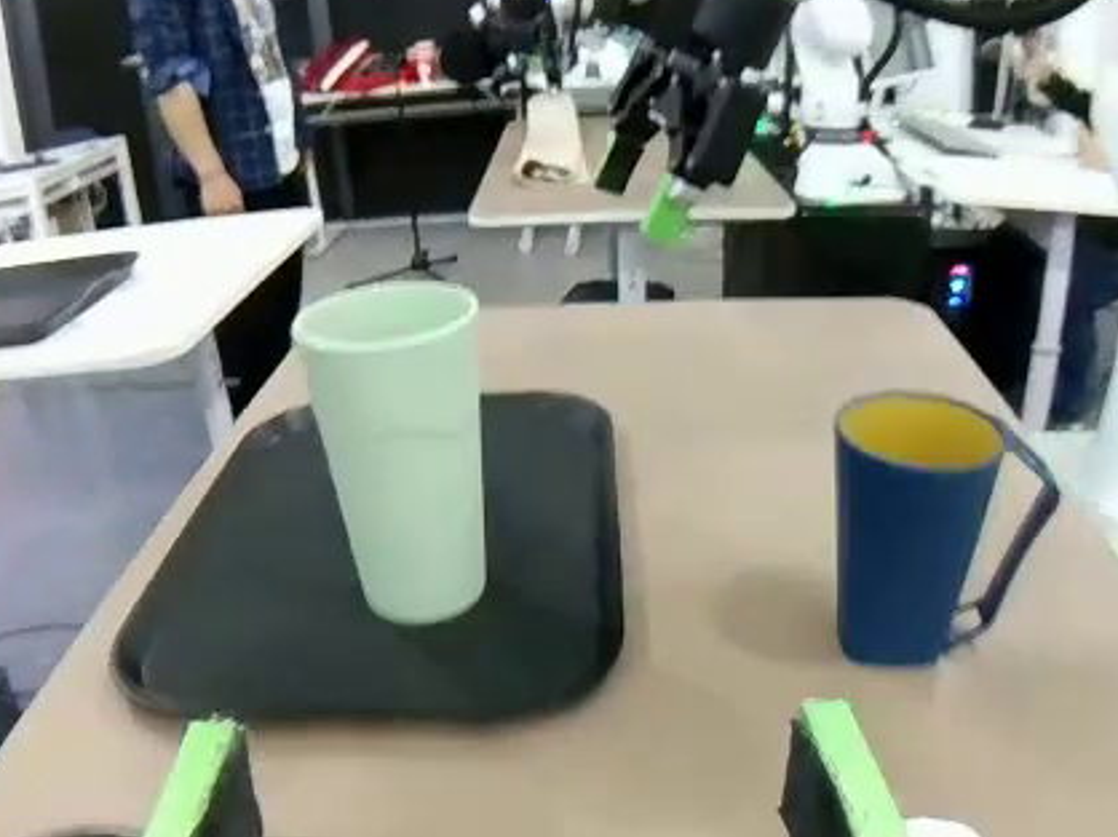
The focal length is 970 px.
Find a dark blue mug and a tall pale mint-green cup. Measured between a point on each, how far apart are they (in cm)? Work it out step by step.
Dark blue mug: at (921, 522), depth ≈ 39.3 cm
Tall pale mint-green cup: at (394, 450), depth ≈ 44.3 cm
Offset across the image ≈ 23.3 cm
Depth offset = 44.3 - 39.3 = 5.0 cm
Straight-line distance = √(offset across the image² + depth offset²) = √(23.3² + 5.0²) = 23.8 cm
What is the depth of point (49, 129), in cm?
477.1
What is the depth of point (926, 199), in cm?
171.3
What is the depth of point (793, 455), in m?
0.634
